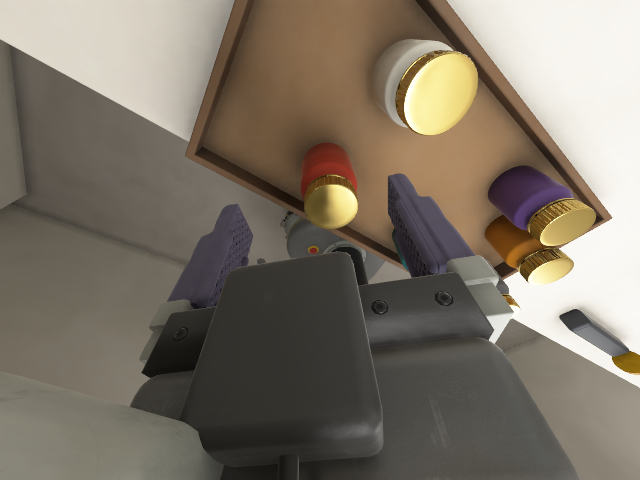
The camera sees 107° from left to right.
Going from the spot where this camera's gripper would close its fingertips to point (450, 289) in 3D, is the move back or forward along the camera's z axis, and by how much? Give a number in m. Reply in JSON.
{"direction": "back", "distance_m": 0.089}

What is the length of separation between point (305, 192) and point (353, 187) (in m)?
0.044

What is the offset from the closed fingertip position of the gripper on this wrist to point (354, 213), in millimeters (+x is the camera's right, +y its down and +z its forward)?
(34, -2, 55)

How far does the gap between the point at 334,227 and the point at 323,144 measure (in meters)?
0.093

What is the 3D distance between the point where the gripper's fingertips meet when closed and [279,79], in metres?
0.144

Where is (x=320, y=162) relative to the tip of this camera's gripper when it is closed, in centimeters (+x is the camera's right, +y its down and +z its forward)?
(0.4, -5.0, 6.0)

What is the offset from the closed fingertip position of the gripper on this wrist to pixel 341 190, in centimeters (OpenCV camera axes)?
(2.1, -2.0, 4.0)

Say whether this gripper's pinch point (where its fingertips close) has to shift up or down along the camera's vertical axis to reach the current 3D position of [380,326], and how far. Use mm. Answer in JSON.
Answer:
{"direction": "down", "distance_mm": 44}

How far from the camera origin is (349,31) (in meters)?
0.198

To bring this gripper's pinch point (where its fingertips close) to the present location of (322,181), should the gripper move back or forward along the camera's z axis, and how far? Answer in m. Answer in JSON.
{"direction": "forward", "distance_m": 0.041}

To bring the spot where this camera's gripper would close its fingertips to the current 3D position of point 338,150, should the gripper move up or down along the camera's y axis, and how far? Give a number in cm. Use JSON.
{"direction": "up", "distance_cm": 7.0}

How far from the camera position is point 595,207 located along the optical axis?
0.979 ft

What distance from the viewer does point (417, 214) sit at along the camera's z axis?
11.1 cm

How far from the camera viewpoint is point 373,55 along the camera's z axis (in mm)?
209

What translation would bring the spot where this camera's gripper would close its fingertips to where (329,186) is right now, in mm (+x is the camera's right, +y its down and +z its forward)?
(11, -22, 37)

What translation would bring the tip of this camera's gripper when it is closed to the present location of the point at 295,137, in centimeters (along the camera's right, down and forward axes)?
(-2.3, -8.7, 9.5)

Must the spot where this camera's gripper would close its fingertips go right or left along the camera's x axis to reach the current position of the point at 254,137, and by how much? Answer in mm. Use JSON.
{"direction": "left", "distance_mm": 66}

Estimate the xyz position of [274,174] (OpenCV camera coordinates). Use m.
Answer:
(-0.053, -0.077, 0.278)

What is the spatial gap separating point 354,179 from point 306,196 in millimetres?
52

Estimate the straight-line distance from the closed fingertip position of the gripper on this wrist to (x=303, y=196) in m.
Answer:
0.079
